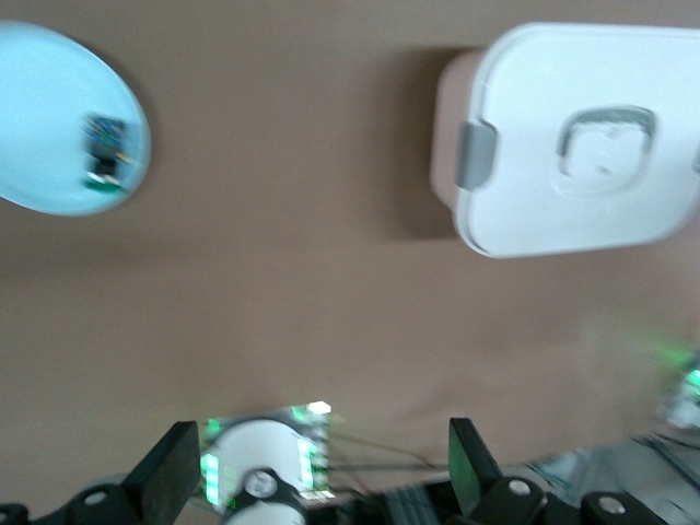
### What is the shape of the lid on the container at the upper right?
The lid is a rectangle with rounded corners.

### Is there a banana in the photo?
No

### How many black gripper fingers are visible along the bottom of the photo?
Two

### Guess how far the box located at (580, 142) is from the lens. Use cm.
45.3

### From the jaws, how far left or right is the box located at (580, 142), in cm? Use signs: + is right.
25.4

